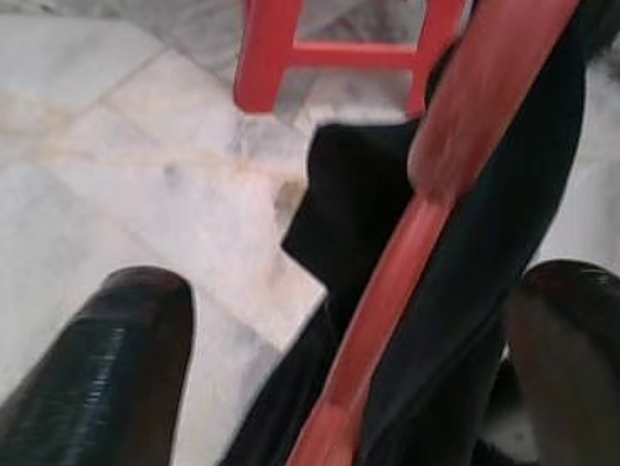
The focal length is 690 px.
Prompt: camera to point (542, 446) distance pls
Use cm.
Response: about 9.1 cm

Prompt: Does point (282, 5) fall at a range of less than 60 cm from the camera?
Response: nope

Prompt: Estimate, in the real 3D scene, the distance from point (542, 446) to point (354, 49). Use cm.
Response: about 98.5 cm

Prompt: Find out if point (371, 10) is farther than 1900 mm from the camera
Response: nope

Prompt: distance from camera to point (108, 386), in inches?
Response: about 2.6 in

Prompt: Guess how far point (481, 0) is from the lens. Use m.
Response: about 0.117 m

